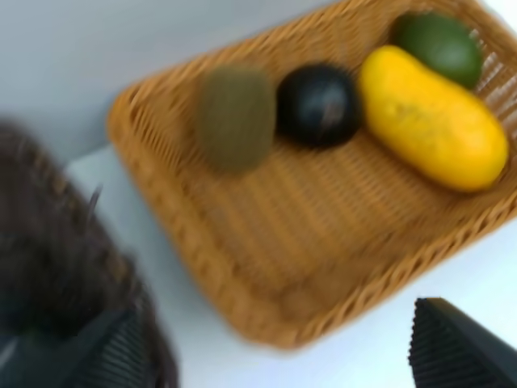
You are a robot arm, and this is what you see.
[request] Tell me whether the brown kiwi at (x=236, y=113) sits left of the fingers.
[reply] yes
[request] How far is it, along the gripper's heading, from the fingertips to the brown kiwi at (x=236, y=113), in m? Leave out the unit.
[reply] 0.219
